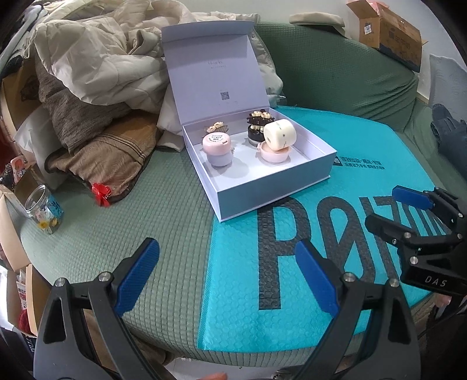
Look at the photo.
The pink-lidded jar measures 48 mm across.
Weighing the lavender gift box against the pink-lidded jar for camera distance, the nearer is the lavender gift box.
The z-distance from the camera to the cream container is 295 mm.
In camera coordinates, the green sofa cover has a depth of 280 mm.
